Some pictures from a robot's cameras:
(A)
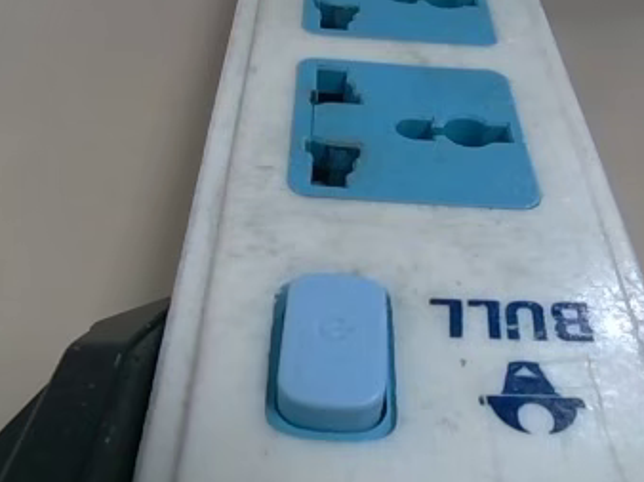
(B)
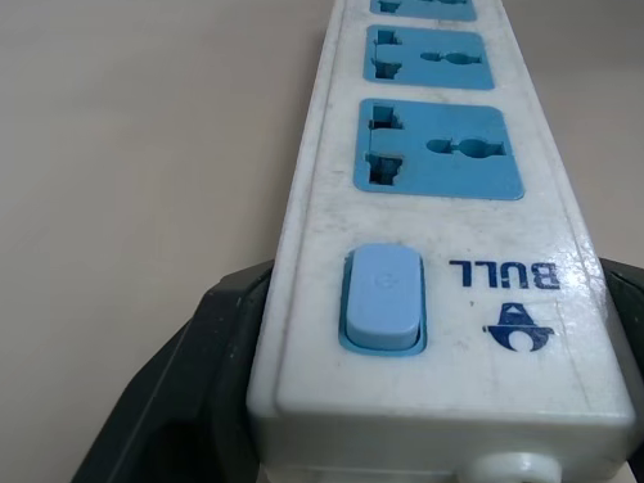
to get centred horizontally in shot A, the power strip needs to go left.
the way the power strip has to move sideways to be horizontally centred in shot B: left.
